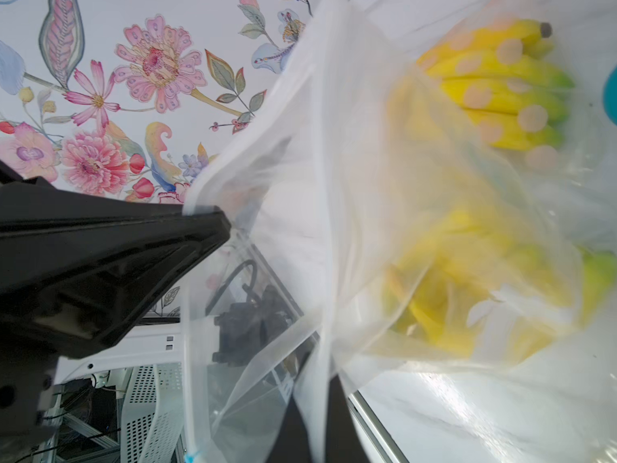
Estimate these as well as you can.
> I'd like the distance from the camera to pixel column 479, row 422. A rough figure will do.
The depth is 29 centimetres.
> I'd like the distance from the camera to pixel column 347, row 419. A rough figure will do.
The depth is 7 centimetres.
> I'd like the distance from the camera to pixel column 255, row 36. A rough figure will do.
The depth is 58 centimetres.
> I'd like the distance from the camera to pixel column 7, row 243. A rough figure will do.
The depth is 9 centimetres.
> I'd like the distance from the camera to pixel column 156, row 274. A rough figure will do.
The depth is 12 centimetres.
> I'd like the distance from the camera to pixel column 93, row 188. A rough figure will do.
The depth is 56 centimetres.
